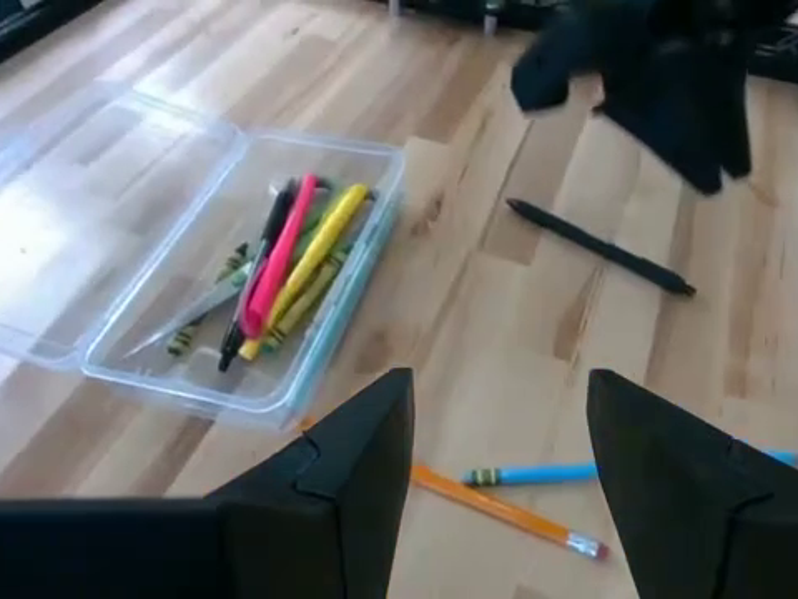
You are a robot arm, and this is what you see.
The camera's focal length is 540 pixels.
Operator: If a robot that mixes up left and right were told to grab the one on the left in this view, which of the black pen at pixel [639, 265] or the orange pencil at pixel [428, 480] would it grab?
[A] the orange pencil [B] the black pen
Robot: [B] the black pen
Operator: If objects are stored in an array ordered by image column, with index 0 at the left, which gets the last index: the orange pencil at pixel [428, 480] or the black pen at pixel [639, 265]?
[A] the orange pencil [B] the black pen
Robot: [B] the black pen
Operator: Which side of the pink pen at pixel [273, 277] is the inner side, facing the blue pencil at pixel [557, 473], in the image, left or right?
[A] left [B] right
Robot: [B] right
Operator: Suppose the yellow pen at pixel [358, 192] stays put and the blue pencil at pixel [557, 473] gets nudged toward it. Seen from the camera, does the blue pencil at pixel [557, 473] slide left or right?
[A] left [B] right
Robot: [A] left
Operator: Judged from the camera's view, is the sentence 'the yellow pen at pixel [358, 192] is not on the gripper's right' true or false?
[A] true [B] false
Robot: [A] true
